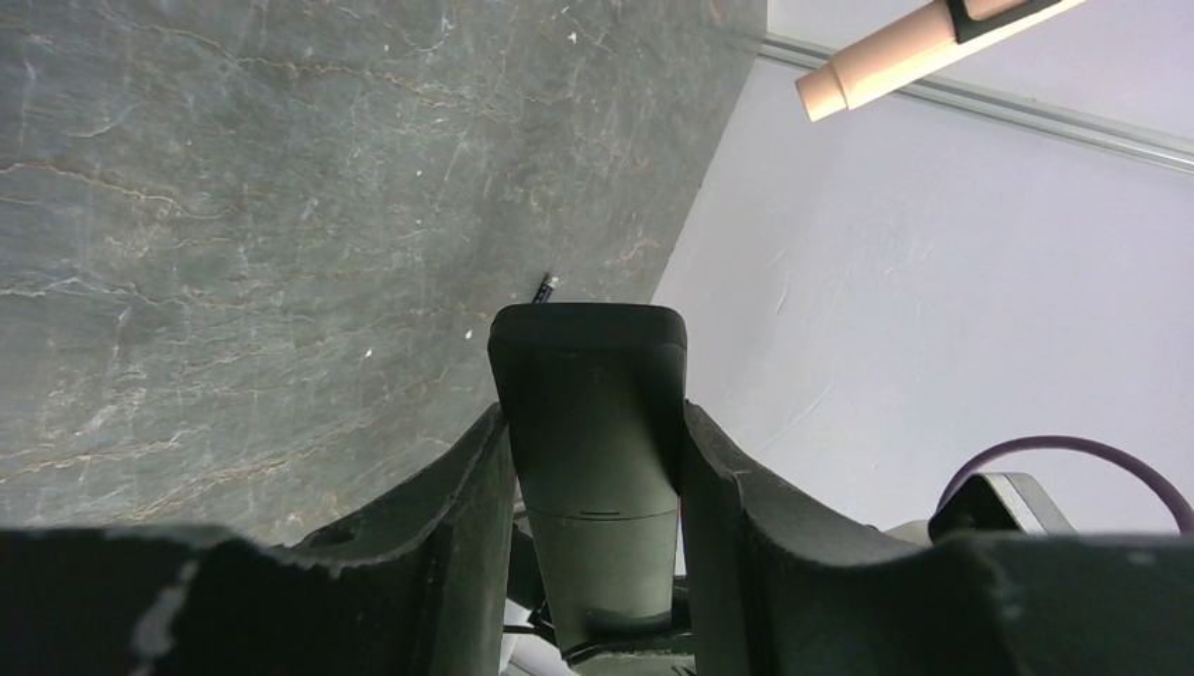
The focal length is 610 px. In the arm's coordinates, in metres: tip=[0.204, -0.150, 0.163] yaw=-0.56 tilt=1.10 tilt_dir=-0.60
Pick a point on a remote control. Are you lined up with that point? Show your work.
Remote control: pixel (592, 380)
Spot straight below the gripper: (160, 224)
Error right in the image ~ -0.005 m (measured parallel to the ground, though from here the point appears right of the landing spot)
Error up in the image ~ 0.024 m (measured parallel to the ground, though from here the point appears below the landing spot)
Image right, in the arm's axes = (cos(yaw), sin(yaw)) = (cos(-0.56), sin(-0.56)) = (0.847, -0.531)
Image up, in the arm's axes = (-sin(yaw), cos(yaw)) = (0.531, 0.847)
Move = error right * image right + error up * image up = -0.005 * (0.847, -0.531) + 0.024 * (0.531, 0.847) = (0.009, 0.023) m
Goal = tip + move = (0.204, -0.150) + (0.009, 0.023) = (0.213, -0.127) m
Distance to move = sqrt(0.009**2 + 0.023**2) = 0.025 m
Lined up (within 0.02 m)? 0.025 >= 0.02, so no
